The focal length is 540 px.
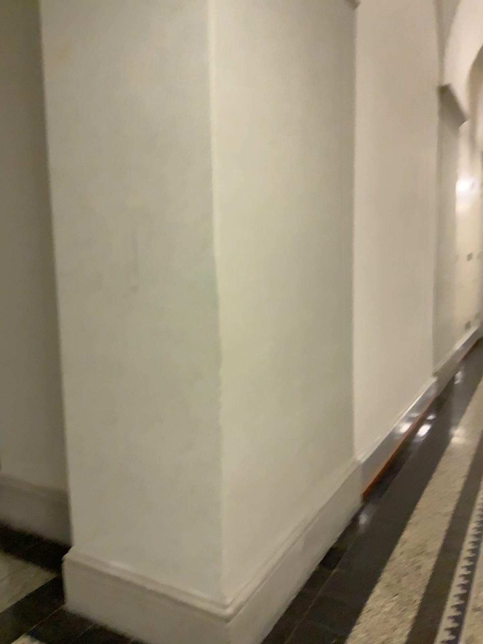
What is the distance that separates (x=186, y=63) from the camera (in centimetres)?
174

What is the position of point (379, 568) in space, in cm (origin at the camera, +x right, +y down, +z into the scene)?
(65, 119, 251)

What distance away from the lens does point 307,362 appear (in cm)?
233

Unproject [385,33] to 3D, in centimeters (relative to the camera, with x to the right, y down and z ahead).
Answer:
(89, -173, 328)

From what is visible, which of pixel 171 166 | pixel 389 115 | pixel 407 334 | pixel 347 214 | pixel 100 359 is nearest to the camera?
pixel 171 166

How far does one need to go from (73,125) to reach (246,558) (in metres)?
1.78

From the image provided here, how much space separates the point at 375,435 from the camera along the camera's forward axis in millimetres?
3650

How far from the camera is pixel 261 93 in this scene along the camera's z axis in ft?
6.22

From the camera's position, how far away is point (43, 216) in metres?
2.77

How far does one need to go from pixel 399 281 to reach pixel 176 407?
3.01 m

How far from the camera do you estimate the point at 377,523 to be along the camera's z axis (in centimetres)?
300

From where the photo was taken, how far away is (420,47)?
3287 millimetres

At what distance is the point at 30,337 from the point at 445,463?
2.92 m

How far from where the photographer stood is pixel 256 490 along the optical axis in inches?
82.8

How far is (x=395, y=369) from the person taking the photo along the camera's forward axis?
419 cm

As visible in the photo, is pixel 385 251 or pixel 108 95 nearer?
pixel 108 95

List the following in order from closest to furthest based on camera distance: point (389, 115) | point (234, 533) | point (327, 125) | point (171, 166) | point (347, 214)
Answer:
1. point (171, 166)
2. point (234, 533)
3. point (327, 125)
4. point (347, 214)
5. point (389, 115)

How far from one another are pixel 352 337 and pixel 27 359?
6.12 ft

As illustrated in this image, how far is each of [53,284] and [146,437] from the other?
1.21 metres

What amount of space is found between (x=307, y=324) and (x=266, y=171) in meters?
0.70

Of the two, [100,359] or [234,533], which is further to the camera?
[100,359]

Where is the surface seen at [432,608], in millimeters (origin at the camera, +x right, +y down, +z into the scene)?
(784, 1199, 2184)

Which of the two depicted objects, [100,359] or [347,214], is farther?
[347,214]
